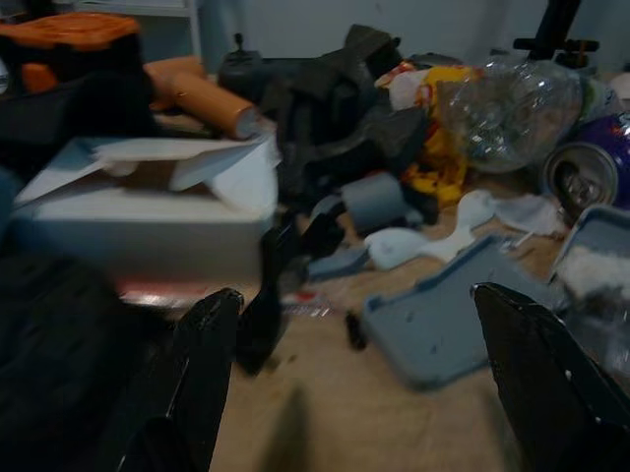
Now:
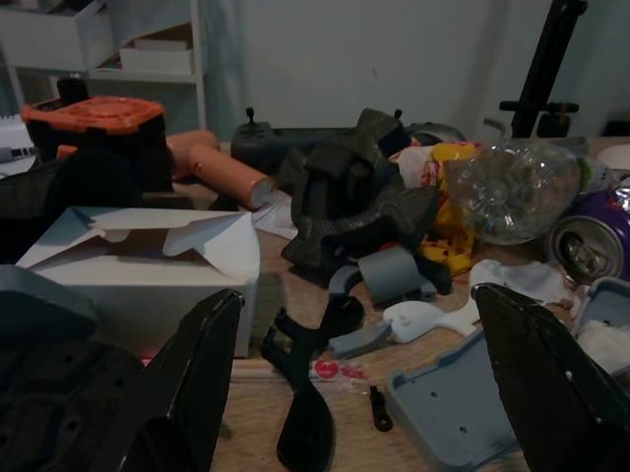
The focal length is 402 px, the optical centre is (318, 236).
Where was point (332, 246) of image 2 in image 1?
[315, 173]
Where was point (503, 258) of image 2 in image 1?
[495, 189]
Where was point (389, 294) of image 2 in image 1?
[372, 223]
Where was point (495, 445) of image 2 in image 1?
[465, 364]
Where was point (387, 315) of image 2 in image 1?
[368, 241]
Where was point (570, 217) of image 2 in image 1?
[568, 145]
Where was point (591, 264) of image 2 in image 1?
[584, 194]
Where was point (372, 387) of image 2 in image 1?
[348, 310]
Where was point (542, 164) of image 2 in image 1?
[541, 83]
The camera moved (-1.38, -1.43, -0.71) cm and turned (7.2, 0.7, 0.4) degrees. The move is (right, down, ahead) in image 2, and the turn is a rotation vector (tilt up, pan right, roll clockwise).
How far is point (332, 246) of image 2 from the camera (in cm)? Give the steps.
Match in image 1: (315, 173)
Lens distortion: small
Without the rotation = (315, 173) rotated by (-7.2, -0.7, -0.4) degrees = (310, 224)
Disparity in x = 310 - 332 = -22 px
Pixels from centre = 310 - 318 = -8 px
Depth = (focal length · move right - pixels from centre · move ahead) / disparity = (402 · (-1.38) - (-8) · (-0.71)) / (-22) = (-554.76 - 5.68) / (-22) = -560.44 / (-22) = 25.5 cm
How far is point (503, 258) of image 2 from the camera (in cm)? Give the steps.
Match in image 1: (495, 189)
Lens distortion: small
Without the rotation = (495, 189) rotated by (-7.2, -0.7, -0.4) degrees = (488, 239)
Disparity in y = 239 - 258 = -19 px
Pixels from centre = 239 - 236 = 3 px
Depth = (focal length · move down - pixels from centre · move ahead) / disparity = (402 · (-1.43) - 3 · (-0.71)) / (-19) = (-574.86 - (-2.13)) / (-19) = -572.73 / (-19) = 30.1 cm
